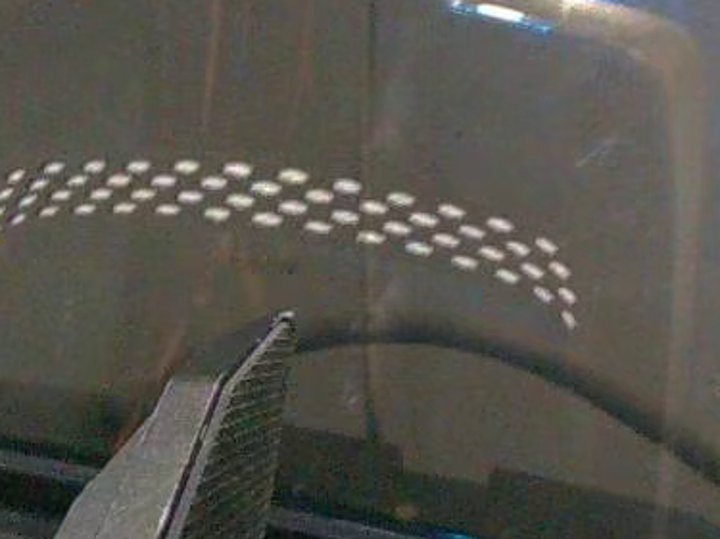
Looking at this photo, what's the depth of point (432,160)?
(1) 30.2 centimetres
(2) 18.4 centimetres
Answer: (1)
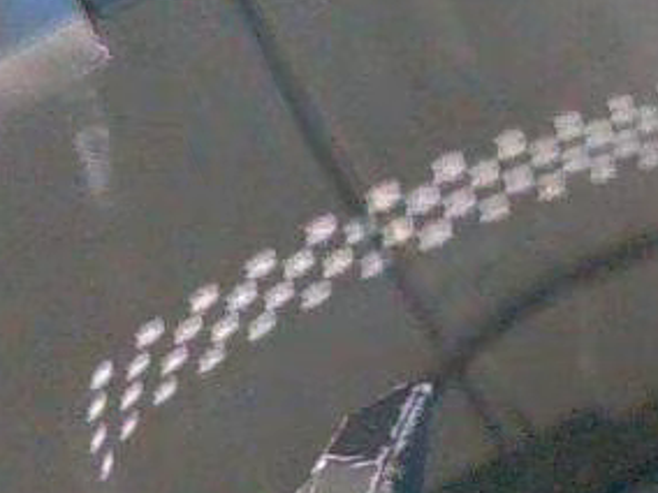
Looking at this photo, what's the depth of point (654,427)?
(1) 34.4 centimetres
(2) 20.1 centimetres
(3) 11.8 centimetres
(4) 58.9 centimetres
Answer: (1)
